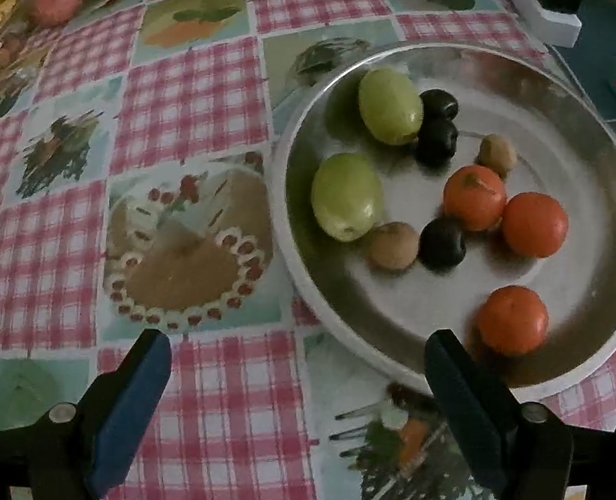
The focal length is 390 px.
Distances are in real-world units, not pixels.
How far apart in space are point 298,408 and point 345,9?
12.63 inches

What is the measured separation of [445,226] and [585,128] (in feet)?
0.457

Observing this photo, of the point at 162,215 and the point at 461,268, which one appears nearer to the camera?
the point at 461,268

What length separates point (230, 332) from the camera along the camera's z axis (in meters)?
0.205

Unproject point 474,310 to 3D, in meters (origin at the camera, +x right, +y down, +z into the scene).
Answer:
(0.090, 0.033, 0.195)

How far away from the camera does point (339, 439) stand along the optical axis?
0.175 metres

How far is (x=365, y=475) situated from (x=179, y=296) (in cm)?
14.1

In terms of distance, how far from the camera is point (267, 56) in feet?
0.932

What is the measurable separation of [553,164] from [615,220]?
2.33 inches

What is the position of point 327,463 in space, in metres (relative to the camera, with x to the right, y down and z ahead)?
(0.010, 0.106, 0.171)

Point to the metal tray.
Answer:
(606,241)

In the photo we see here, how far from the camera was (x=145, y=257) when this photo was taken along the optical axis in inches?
8.92

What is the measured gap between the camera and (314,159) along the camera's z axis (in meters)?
0.224

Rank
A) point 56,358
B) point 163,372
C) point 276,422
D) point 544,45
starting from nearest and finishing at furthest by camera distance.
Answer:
1. point 163,372
2. point 276,422
3. point 56,358
4. point 544,45

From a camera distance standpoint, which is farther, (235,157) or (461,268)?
(235,157)

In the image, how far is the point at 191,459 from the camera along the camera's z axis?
6.90 inches

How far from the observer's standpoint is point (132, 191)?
24.7cm

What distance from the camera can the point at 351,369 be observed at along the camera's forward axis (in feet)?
0.625
